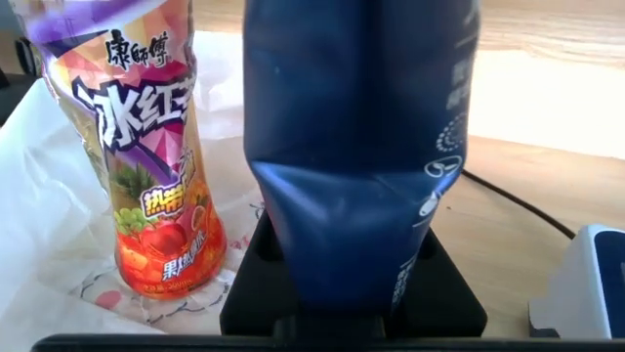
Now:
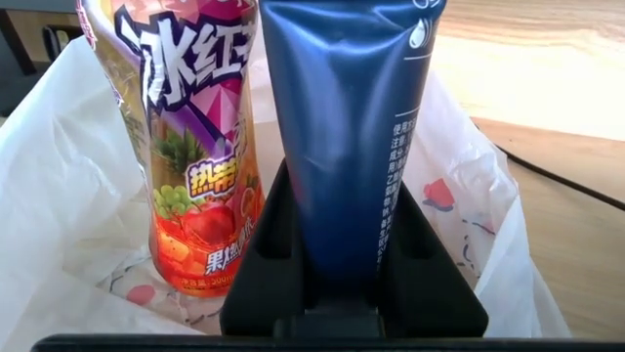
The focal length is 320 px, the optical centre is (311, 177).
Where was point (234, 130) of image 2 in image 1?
[179, 162]
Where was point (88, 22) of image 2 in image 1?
[51, 84]
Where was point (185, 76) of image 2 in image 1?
[133, 125]
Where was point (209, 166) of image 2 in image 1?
[160, 192]
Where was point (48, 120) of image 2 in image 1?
[20, 151]
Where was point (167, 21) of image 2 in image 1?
[114, 87]
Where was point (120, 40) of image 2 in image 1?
[77, 100]
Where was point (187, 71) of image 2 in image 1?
[134, 121]
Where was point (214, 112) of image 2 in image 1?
[161, 150]
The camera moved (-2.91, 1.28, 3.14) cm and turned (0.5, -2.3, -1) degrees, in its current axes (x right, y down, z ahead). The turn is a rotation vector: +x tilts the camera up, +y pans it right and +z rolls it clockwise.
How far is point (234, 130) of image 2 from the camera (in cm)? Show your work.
Match in image 1: (179, 162)
Lens distortion: small
With the camera's turn undone = (179, 162) rotated by (-0.5, 2.3, 1) degrees = (194, 163)
Disparity in x = 194 - 234 = -40 px
Pixels from centre = 194 - 311 = -117 px
Depth = (focal length * move right - pixels from centre * move ahead) / disparity = (320 * (-2.91) - (-117) * 3.14) / (-40) = (-931.2 - (-367.38)) / (-40) = -563.82 / (-40) = 14.1 cm
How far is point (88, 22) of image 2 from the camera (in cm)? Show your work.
Match in image 1: (51, 84)
Lens distortion: small
With the camera's turn undone = (51, 84) rotated by (-0.5, 2.3, 1) degrees = (74, 86)
Disparity in y = 86 - 22 = 64 px
Pixels from centre = 86 - 177 = -91 px
Depth = (focal length * move down - pixels from centre * move ahead) / disparity = (320 * 1.28 - (-91) * 3.14) / 64 = (409.6 - (-285.74)) / 64 = 695.34 / 64 = 10.9 cm
